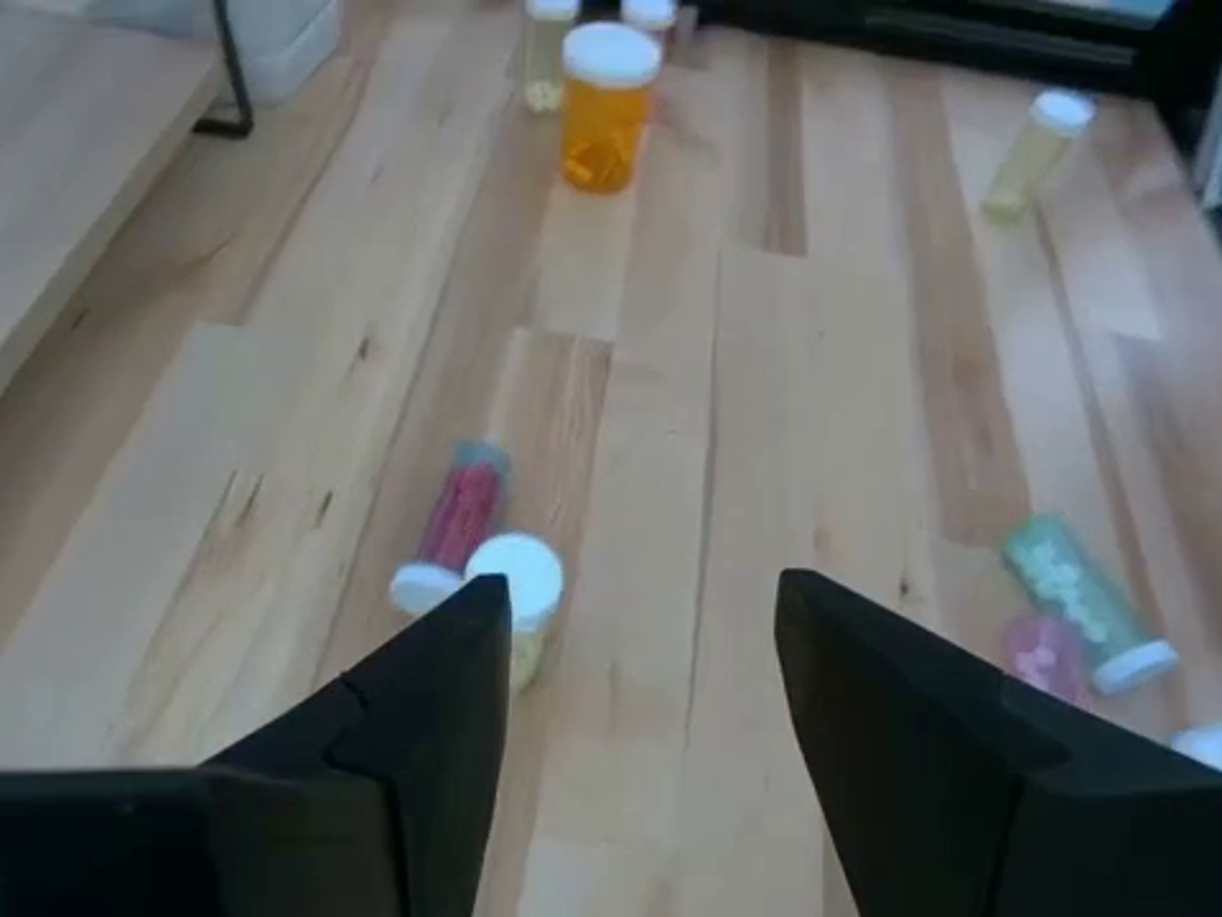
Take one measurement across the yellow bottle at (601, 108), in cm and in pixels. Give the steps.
True size ≈ 3.9 cm
Opposite edges: (566, 108), (647, 108)
Size in pixels = 647 − 566 = 81 px
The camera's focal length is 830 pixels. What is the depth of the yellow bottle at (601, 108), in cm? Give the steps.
Distance from the camera = focal length × true size / size in pixels = 830 × 3.9 / 81 = 40.0 cm
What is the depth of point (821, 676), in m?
0.09
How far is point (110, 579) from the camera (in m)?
0.28
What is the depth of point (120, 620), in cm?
26.9
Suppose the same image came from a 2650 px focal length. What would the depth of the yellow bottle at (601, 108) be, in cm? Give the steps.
Distance from the camera = focal length × true size / size in pixels = 2650 × 3.9 / 81 = 127.6 cm
